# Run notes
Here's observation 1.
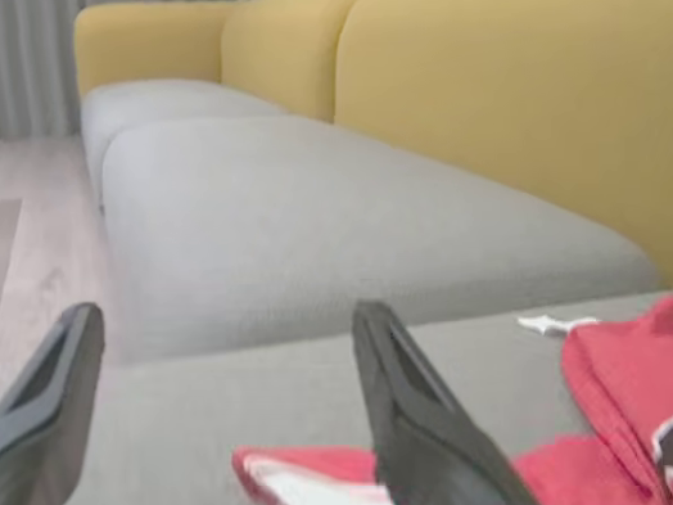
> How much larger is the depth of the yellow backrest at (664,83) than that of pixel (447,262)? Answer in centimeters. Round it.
13
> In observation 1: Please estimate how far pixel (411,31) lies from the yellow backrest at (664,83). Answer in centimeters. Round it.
61
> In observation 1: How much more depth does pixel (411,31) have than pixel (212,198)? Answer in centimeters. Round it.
49
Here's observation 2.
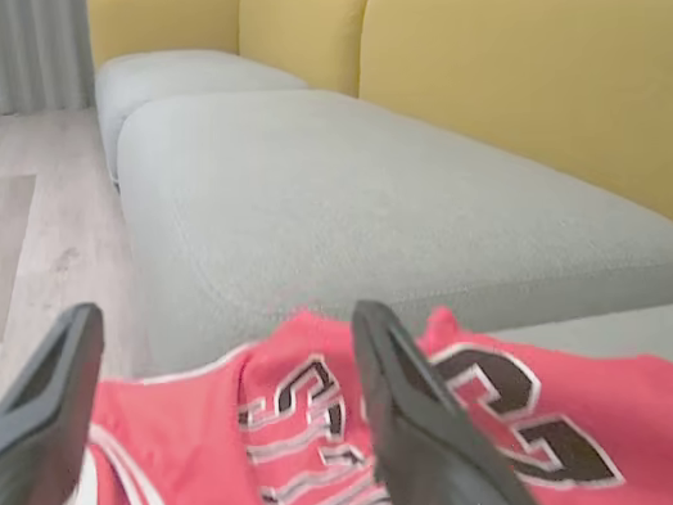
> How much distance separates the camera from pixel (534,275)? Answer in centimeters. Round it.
61
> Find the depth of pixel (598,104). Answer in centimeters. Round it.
90
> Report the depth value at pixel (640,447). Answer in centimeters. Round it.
28
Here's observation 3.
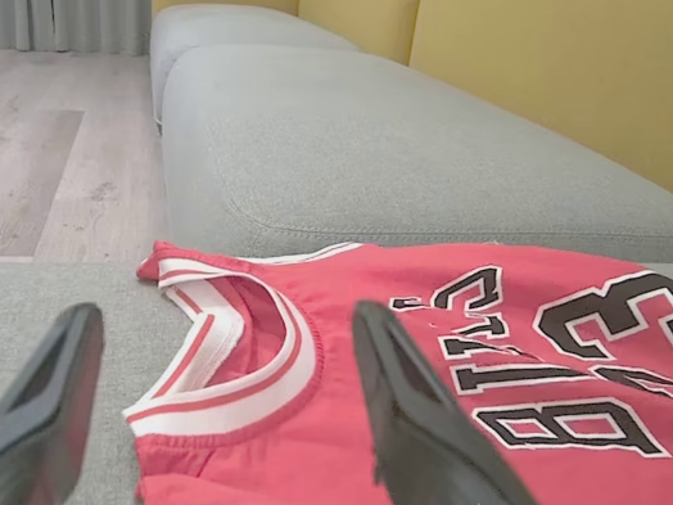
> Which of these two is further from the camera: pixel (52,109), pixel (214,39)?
pixel (52,109)
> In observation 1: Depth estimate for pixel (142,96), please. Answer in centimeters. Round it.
195
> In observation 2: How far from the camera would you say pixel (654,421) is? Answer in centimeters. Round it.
27
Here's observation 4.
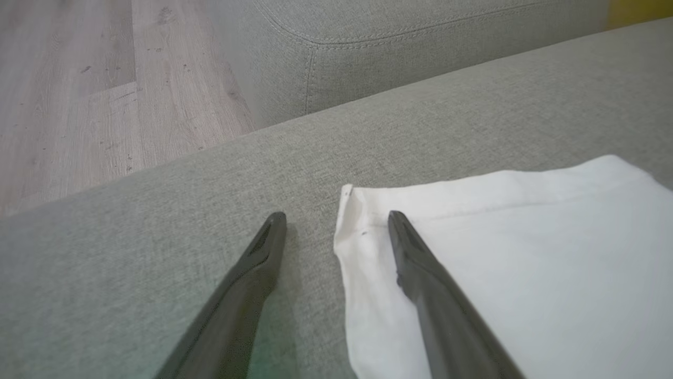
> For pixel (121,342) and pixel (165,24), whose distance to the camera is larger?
pixel (165,24)
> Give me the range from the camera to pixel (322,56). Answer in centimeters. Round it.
25
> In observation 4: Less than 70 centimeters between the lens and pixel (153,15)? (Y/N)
N
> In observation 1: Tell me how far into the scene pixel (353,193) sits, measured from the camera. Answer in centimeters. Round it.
83
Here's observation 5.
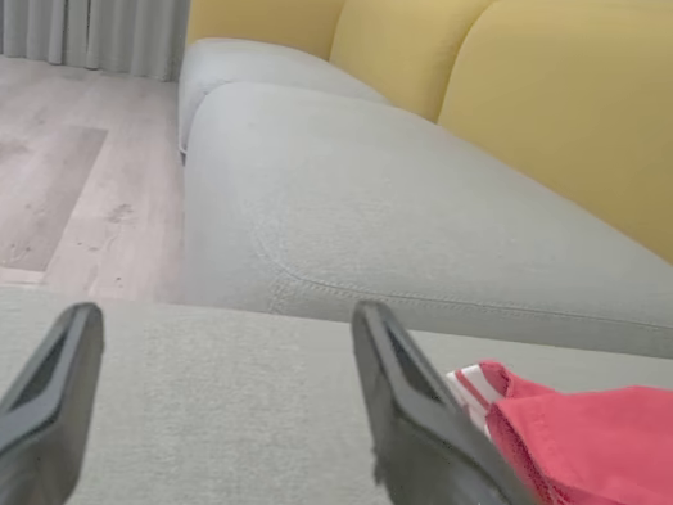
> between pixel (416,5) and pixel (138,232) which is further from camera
pixel (416,5)
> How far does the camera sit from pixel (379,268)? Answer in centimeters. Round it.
60
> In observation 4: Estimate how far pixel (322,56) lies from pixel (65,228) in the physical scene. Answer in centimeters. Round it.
23
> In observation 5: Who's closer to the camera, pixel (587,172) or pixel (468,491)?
pixel (468,491)
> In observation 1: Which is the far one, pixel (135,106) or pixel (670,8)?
pixel (135,106)
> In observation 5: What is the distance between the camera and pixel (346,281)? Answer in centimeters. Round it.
58
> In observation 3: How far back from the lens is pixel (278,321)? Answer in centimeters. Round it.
31
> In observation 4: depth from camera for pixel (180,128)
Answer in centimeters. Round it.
62
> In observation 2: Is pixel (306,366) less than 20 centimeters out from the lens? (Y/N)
N
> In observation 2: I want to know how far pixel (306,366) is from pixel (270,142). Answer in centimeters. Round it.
66
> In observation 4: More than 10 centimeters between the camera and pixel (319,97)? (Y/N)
Y
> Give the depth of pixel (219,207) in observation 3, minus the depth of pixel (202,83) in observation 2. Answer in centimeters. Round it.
-97
